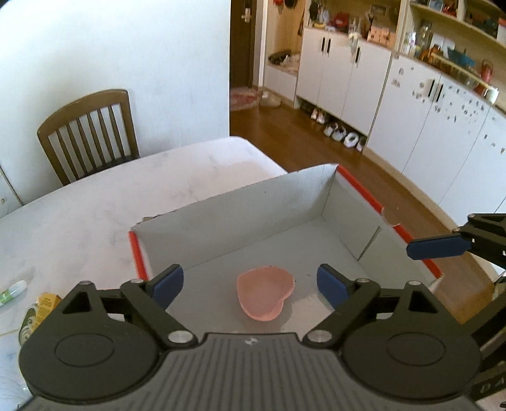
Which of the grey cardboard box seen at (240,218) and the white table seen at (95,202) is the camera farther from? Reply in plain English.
The white table is further away.
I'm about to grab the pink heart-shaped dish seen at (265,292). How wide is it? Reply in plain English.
I'd say 69 millimetres.
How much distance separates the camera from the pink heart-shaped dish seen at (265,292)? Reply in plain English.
About 278 millimetres.
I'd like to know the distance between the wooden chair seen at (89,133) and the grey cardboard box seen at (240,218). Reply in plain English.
approx 1009 millimetres
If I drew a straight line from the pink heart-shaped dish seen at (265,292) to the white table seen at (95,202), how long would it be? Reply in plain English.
They're about 355 millimetres apart.
